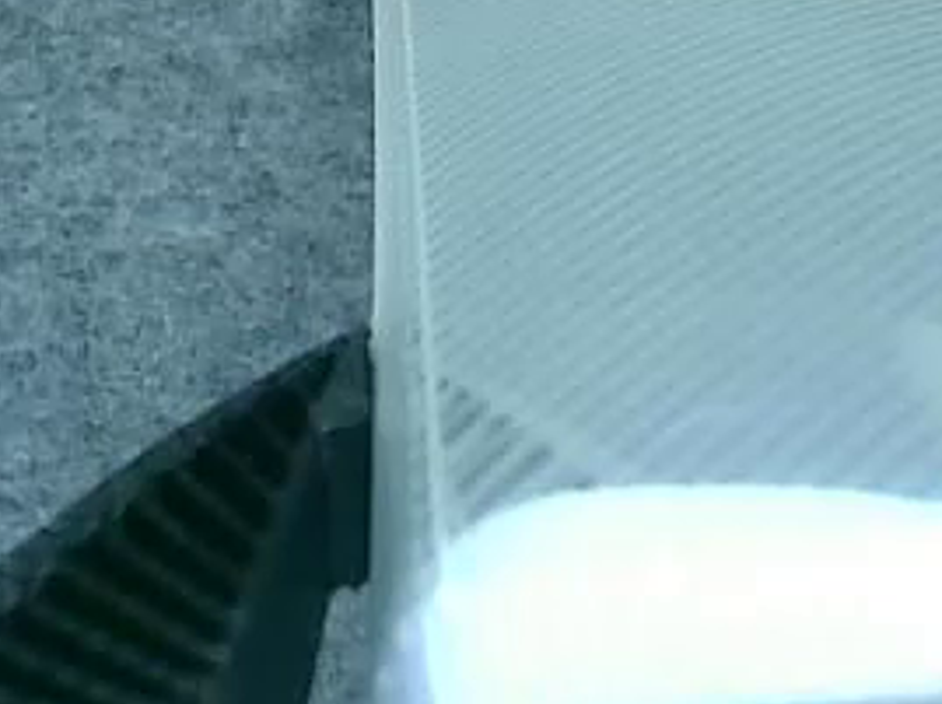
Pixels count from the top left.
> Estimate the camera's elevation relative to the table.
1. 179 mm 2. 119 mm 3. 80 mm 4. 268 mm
4
